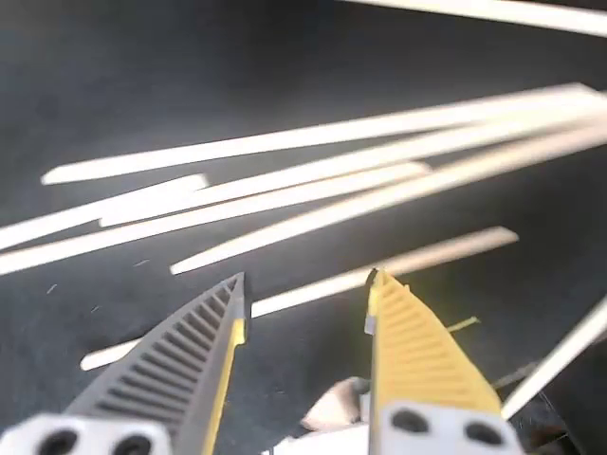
distance camera the loose chopsticks at [285, 176]
Tell me briefly. Maybe 18.4 centimetres.
Given point [475, 323] and point [533, 149], return the one farther from the camera. Tell me briefly. That would be point [475, 323].
Report the point-to-point distance between the loose chopsticks at [285, 176] and point [475, 323]. Tell me briefly. Roughly 11.8 centimetres in a straight line.
Checking: how far is point [423, 299] from my camera right now? Tell me briefly. I'd estimate 20.6 centimetres.
Distance of point [190, 379] from the lens? Tell me briefly. That's 9.0 centimetres.
How much distance separates the camera from point [256, 97]? Tell me briefly. Approximately 17.3 centimetres.
camera to point [66, 160] distance pls
Tell me briefly. The camera is 18.4 centimetres from point [66, 160].
How distant is point [66, 160] from point [190, 379]? Tell me briefly. About 13.6 centimetres.
